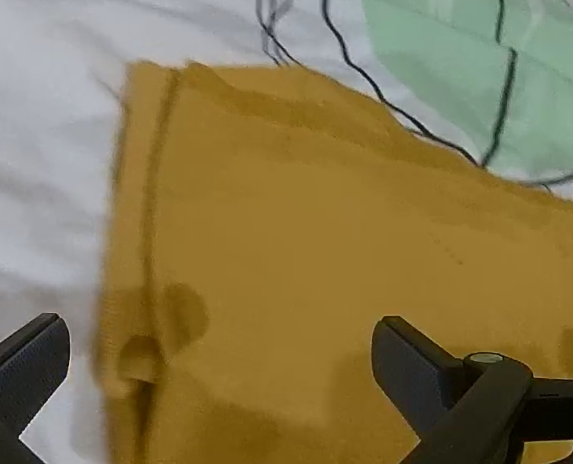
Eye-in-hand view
How far does the camera sit from the mustard-yellow garment @ (310,231)? Answer in a sentence.
The camera is separated from the mustard-yellow garment @ (310,231) by 9.5 in.
Point (45,27) or point (110,343), which one's closer? Answer in a sentence.
Of point (110,343) and point (45,27), the one in front from the camera's view is point (110,343).
Judging from the image, how far is the mustard-yellow garment @ (310,231) from point (9,139)? Answer in a sentence.
The distance separating the mustard-yellow garment @ (310,231) and point (9,139) is roughly 4.8 in.
Say which is more distant from the camera: point (308,36) or point (9,139). Answer in a sentence.
Depth comparison of point (308,36) and point (9,139): the farther is point (308,36).
Point (396,104) or point (375,438), which one's closer? Answer in a sentence.
When point (375,438) and point (396,104) are compared by distance to the camera, the closer is point (375,438).
does point (497,6) sit further than 27 in away from the lens
Write 1 for yes and 0 for no.
0
How far is it from point (110,343) over to point (396,104)? Answer in a sentence.
Taking depth into account, point (110,343) and point (396,104) are 8.0 in apart.
I'd like to know the distance between point (497,6) and point (45,27). Answer in a sentence.
Taking depth into account, point (497,6) and point (45,27) are 11.9 in apart.
